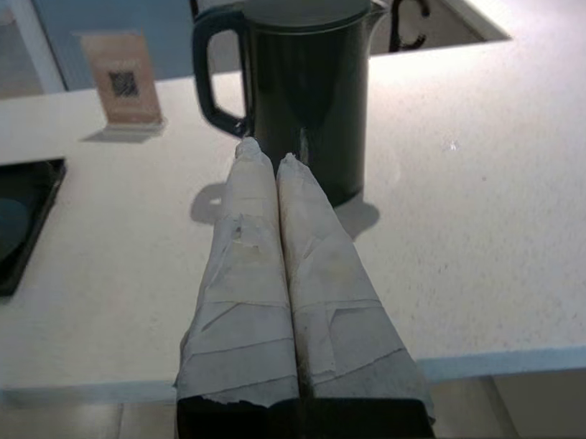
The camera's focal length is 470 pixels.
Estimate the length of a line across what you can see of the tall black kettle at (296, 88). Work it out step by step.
Real size: about 18.9 cm
Endpoints: (194, 74), (366, 98)
Size in the image = sqrt((366 - 194)^2 + (98 - 74)^2) = 174 px
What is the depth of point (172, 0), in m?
1.83
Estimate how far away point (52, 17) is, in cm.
186.1
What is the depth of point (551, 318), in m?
0.41
